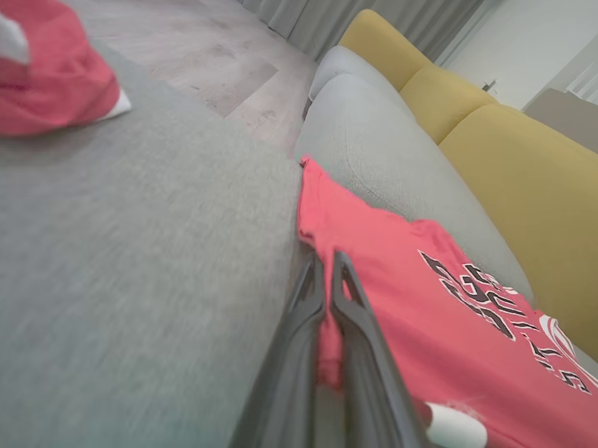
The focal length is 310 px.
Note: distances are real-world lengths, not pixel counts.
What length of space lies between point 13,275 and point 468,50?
325.7 centimetres

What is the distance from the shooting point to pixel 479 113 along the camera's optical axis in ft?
4.336

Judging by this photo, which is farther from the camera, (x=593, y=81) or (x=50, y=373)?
(x=593, y=81)

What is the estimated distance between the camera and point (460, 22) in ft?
9.682

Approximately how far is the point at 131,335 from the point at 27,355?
2.6 centimetres

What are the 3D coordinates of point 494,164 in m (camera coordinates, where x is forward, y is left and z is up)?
(1.049, -0.710, 0.217)

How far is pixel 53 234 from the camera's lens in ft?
0.373

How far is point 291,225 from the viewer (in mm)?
199

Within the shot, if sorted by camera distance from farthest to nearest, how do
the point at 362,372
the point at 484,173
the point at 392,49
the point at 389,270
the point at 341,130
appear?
the point at 392,49
the point at 484,173
the point at 341,130
the point at 389,270
the point at 362,372

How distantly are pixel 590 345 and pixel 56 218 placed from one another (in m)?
0.883

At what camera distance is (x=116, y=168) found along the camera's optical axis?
154 millimetres

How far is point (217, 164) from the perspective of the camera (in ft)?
0.680

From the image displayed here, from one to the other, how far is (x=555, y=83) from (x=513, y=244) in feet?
4.112

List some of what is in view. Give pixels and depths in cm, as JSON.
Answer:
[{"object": "pale back cushion", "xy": [375, 156], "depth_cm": 57.3}]

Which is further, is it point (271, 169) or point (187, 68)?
point (187, 68)

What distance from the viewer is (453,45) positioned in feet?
9.509

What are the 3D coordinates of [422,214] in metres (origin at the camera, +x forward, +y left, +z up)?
(0.516, -0.216, 0.017)

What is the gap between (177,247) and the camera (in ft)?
0.454
